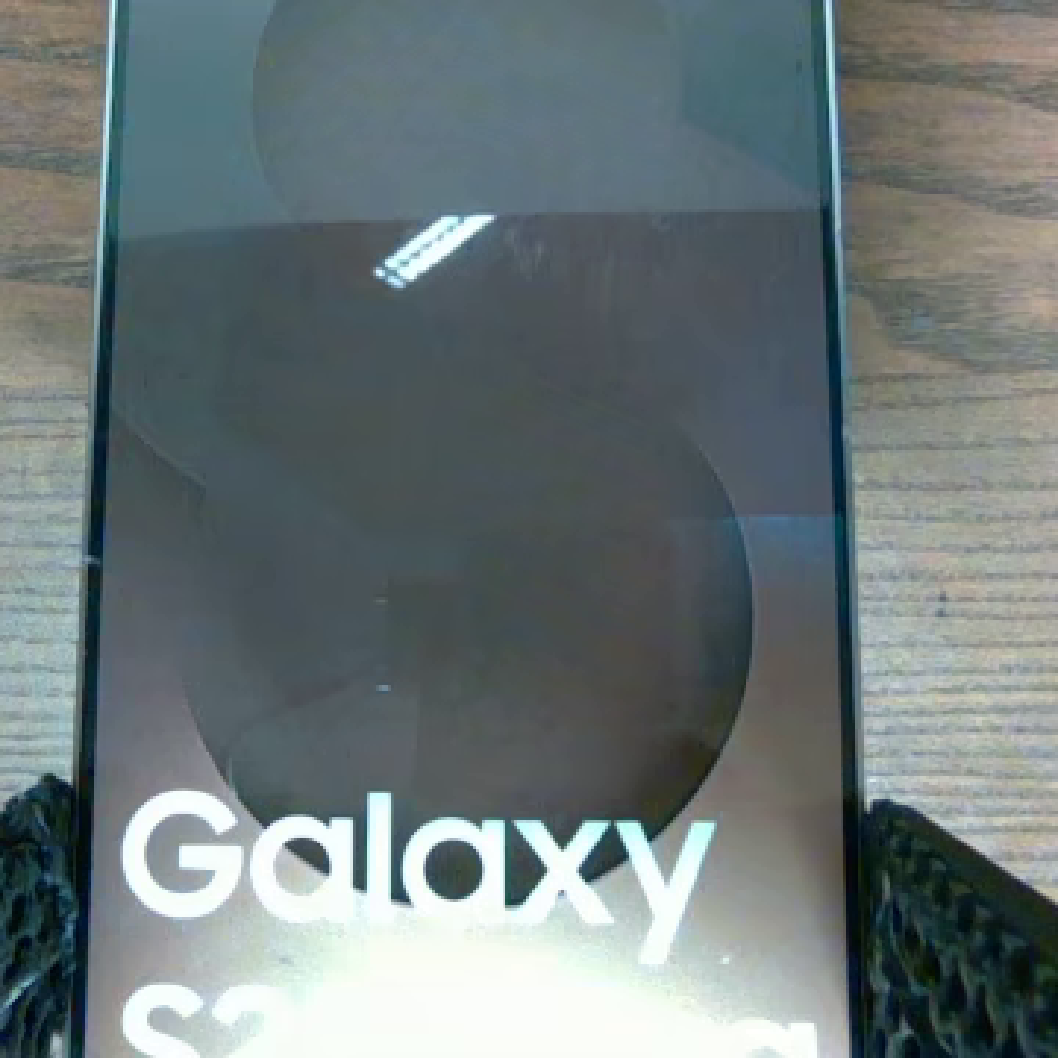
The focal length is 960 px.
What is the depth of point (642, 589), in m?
0.09
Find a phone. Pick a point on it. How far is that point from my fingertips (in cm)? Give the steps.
Where the fingertips would meet: at (462, 868), depth ≈ 9.5 cm
Phone: at (468, 692), depth ≈ 9.1 cm
Ahead = object depth − fingertip depth = 9.1 − 9.5 = -0.4 cm
Right of the fingertips ≈ 0.1 cm
Down from the fingertips ≈ -1.8 cm
Straight-line distance = √(ahead² + right² + down²) = √((-0.4)² + 0.1² + (-1.8)²) = 1.8 cm
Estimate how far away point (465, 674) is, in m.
0.09
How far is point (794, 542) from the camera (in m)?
0.09
